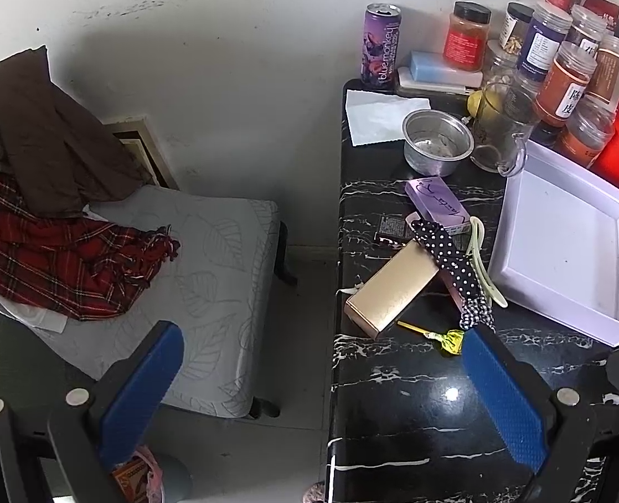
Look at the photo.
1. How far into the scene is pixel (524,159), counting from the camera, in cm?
About 34.3 centimeters.
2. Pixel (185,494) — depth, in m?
About 0.817 meters.
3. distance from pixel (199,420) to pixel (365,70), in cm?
About 105.7 centimeters.
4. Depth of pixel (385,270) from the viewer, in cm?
About 33.0 centimeters.
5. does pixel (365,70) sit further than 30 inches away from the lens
Nope.
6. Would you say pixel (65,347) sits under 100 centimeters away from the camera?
Yep.
